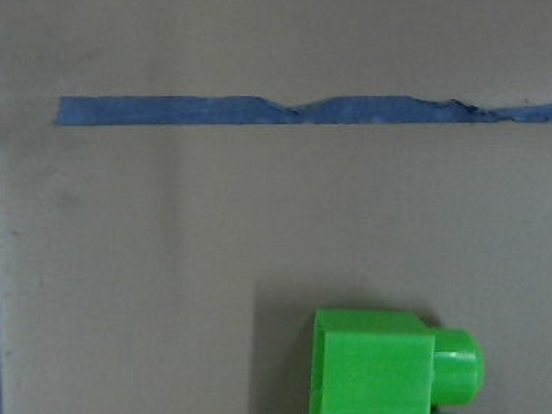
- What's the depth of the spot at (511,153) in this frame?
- 256 mm
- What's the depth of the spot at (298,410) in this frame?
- 263 mm
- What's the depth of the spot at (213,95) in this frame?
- 248 mm
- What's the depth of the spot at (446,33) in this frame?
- 250 mm
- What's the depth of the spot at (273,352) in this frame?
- 260 mm
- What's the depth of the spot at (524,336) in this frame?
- 264 mm
